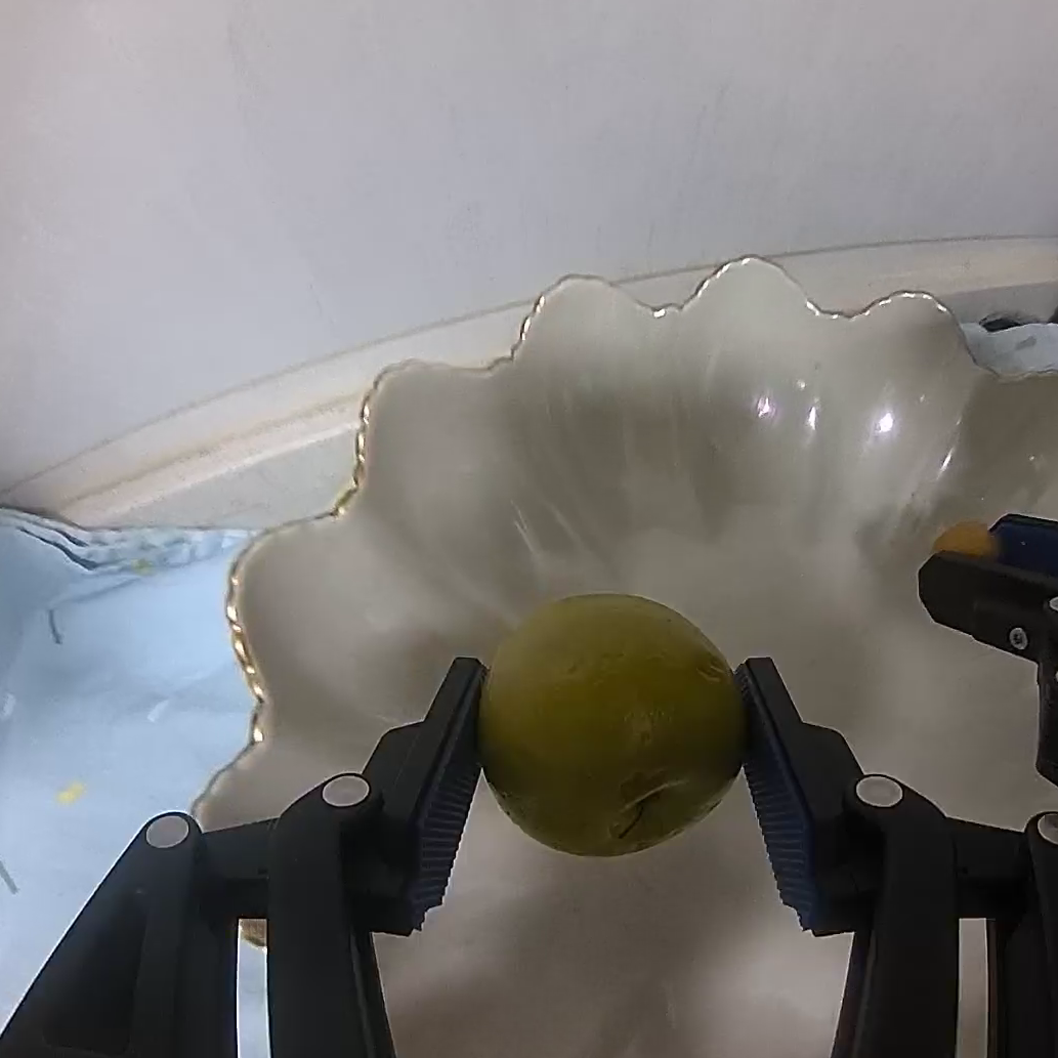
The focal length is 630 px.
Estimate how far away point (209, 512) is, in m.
0.191
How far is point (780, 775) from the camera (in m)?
0.084
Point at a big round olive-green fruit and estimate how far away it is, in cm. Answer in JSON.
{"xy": [609, 723], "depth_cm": 8.9}
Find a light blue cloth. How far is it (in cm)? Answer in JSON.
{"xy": [97, 695], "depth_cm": 16.5}
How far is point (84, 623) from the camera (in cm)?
17.4
